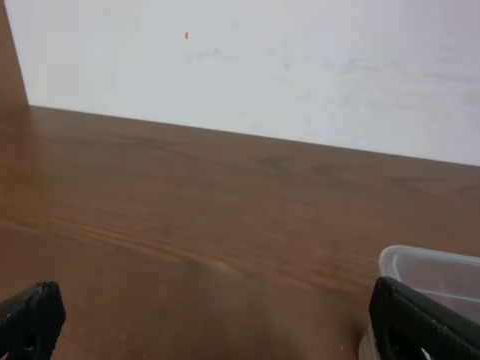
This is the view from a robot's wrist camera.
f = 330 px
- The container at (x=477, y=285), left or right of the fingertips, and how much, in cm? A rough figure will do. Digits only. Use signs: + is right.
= +18
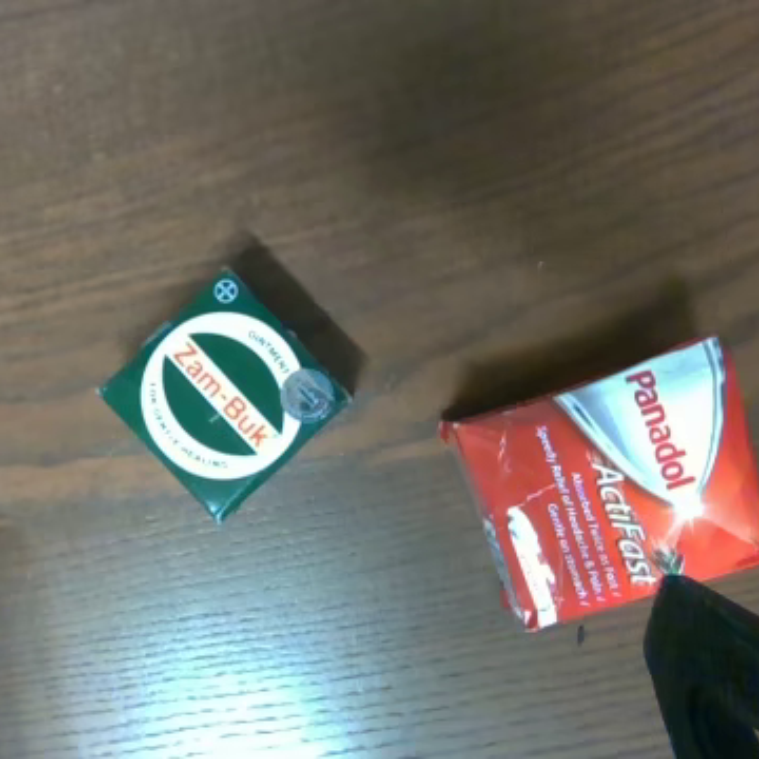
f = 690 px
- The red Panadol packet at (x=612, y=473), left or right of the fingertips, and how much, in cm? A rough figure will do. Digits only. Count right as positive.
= +9
